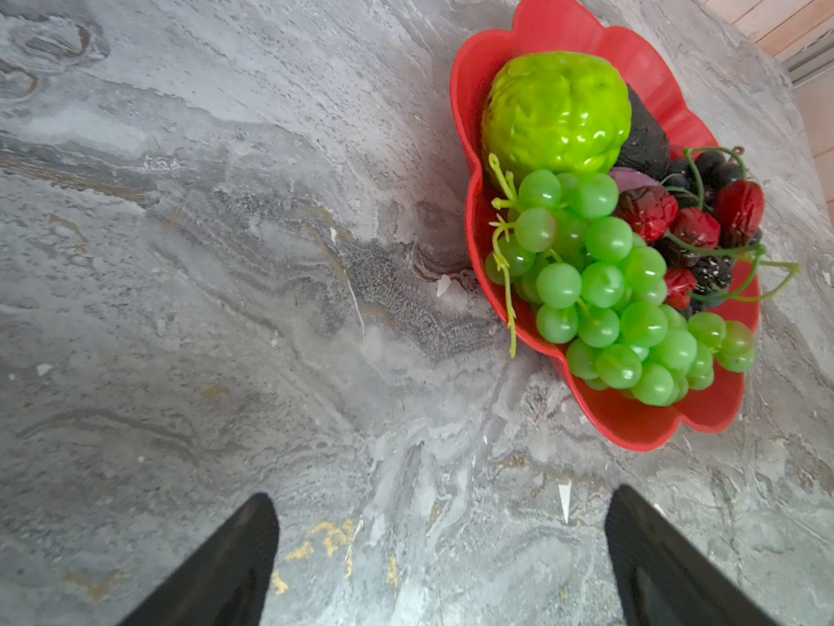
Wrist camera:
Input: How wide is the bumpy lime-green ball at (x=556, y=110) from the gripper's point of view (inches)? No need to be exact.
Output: It's about 3 inches across.
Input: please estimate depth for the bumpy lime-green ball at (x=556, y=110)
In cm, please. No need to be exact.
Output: Around 18 centimetres.
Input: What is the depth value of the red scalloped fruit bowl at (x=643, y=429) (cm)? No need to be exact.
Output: Close to 19 centimetres.
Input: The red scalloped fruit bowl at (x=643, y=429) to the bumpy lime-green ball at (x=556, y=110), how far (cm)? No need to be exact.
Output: It comes to 15 centimetres.
